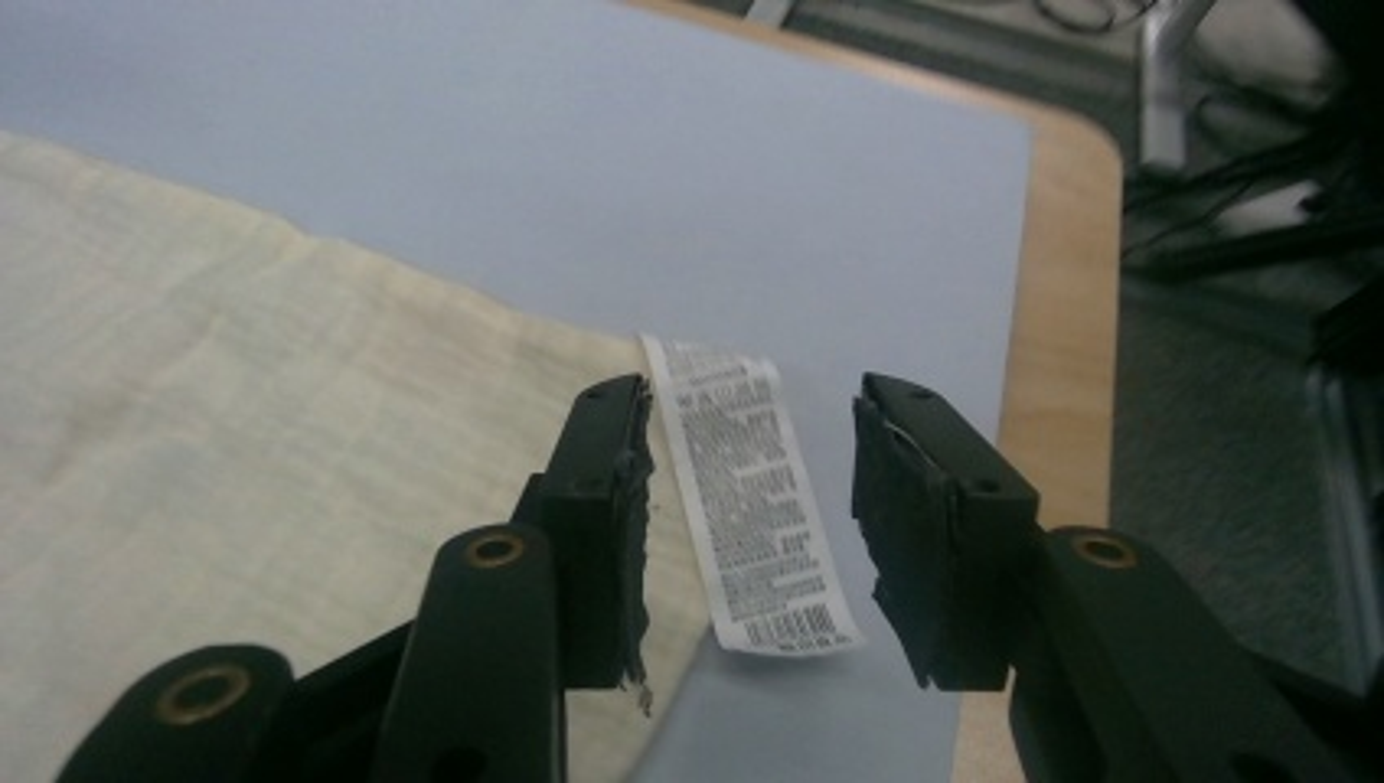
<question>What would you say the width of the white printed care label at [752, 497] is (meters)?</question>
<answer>0.031 m</answer>
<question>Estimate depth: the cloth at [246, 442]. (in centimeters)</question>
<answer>17.1 cm</answer>
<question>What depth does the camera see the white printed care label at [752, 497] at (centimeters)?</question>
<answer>16.9 cm</answer>
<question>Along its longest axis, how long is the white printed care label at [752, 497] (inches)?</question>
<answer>3.2 in</answer>
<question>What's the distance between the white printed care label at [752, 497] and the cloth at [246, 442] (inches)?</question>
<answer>4.9 in</answer>
